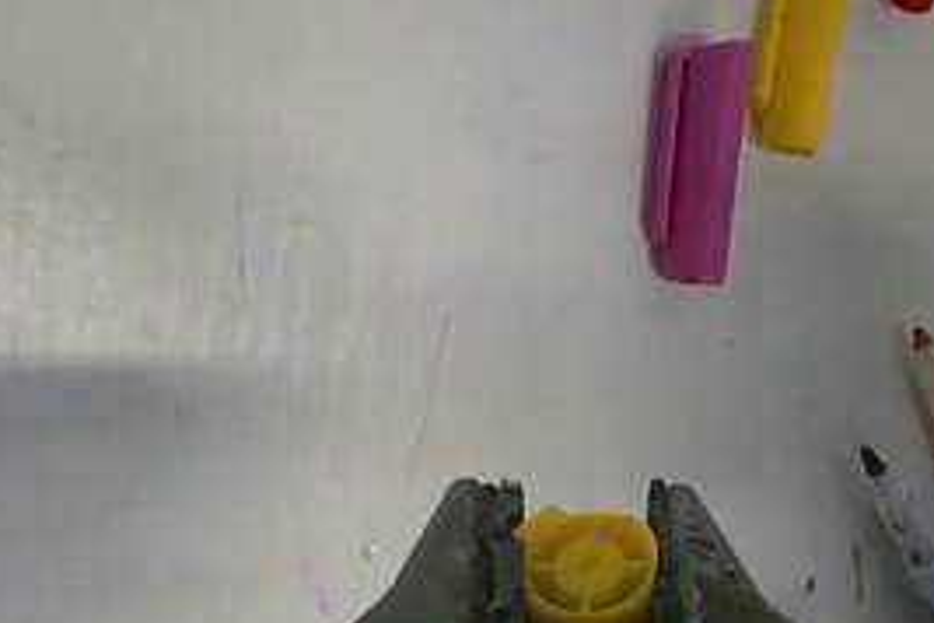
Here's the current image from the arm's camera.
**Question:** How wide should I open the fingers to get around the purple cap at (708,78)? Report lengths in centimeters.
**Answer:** 1.4cm

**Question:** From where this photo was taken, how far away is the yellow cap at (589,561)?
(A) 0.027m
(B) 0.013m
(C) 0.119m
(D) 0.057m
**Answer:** (C)

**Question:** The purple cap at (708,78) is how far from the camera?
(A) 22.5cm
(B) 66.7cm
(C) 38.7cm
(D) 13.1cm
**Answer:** (A)

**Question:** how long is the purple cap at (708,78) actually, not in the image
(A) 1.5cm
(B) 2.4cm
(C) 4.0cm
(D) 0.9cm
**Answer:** (C)

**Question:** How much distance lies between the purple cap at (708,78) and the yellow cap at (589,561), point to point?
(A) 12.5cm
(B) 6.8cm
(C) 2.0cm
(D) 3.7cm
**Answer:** (A)

